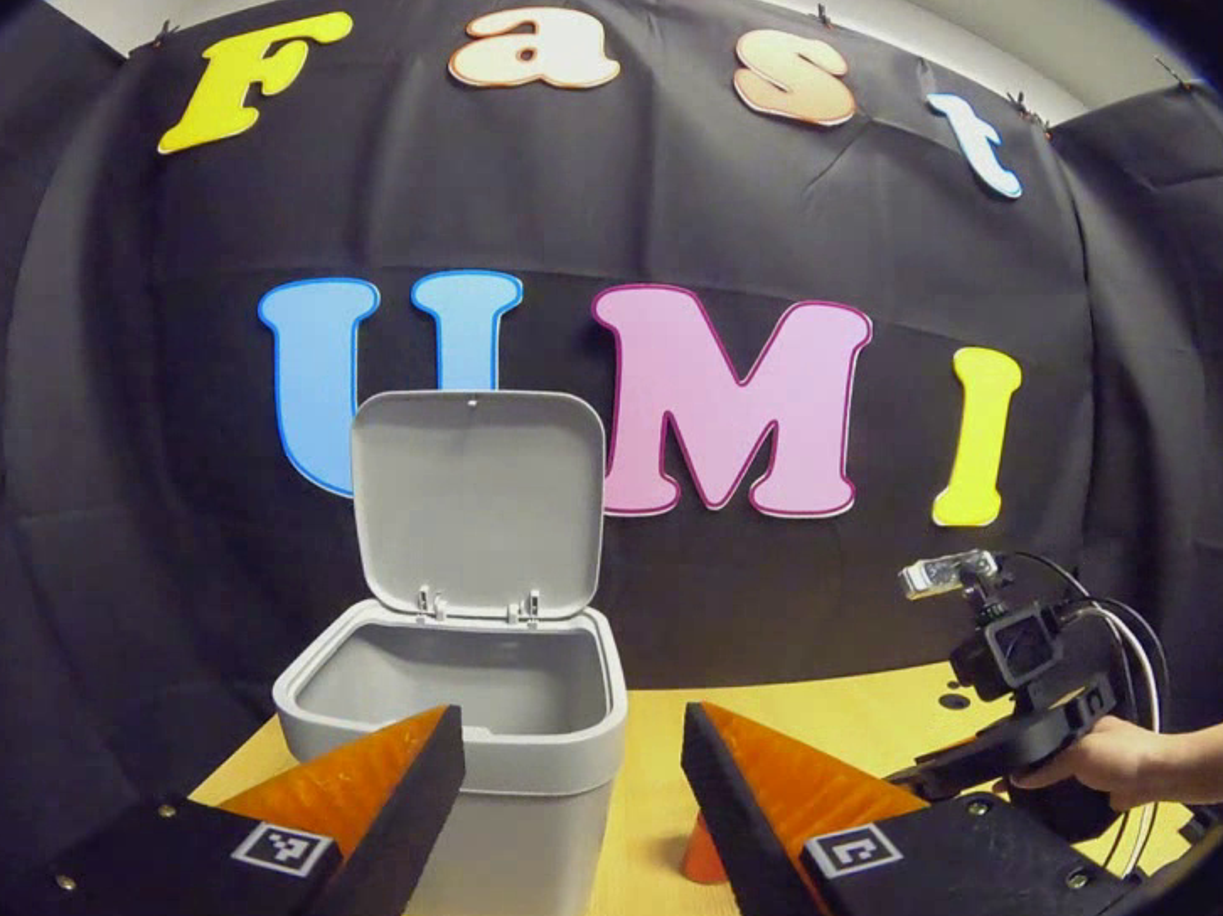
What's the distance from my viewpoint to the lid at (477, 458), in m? 0.402 meters
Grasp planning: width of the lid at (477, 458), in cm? 19.5 centimeters
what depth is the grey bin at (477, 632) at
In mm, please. 426 millimeters
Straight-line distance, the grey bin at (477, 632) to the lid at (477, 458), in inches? 6.4 inches
